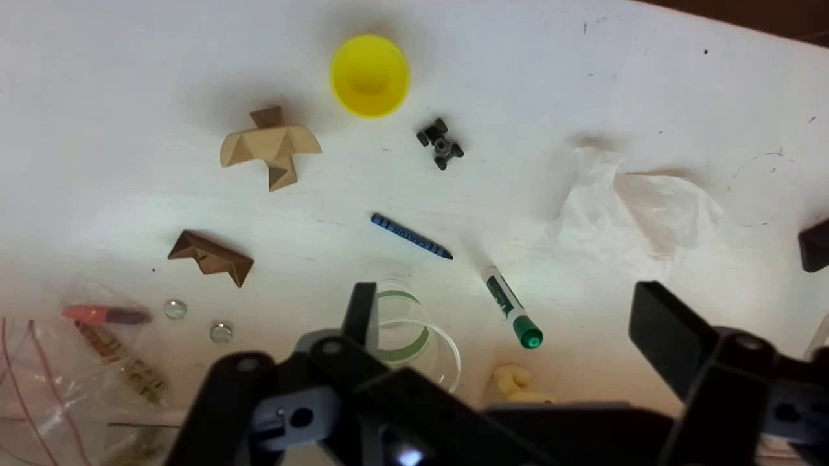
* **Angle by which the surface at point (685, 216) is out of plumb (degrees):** 65
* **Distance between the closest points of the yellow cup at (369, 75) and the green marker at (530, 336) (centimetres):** 17.2
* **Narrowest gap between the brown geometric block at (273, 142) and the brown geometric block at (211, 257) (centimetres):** 6.9
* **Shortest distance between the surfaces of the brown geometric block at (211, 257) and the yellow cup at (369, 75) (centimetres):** 15.8
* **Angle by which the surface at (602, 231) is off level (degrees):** 14
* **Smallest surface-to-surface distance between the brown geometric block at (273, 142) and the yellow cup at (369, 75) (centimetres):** 3.3
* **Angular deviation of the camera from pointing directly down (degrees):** 21
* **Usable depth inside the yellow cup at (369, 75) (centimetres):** 2.6
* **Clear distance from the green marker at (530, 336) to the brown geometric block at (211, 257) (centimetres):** 20.9
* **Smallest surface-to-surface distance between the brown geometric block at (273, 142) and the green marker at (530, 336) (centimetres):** 18.8
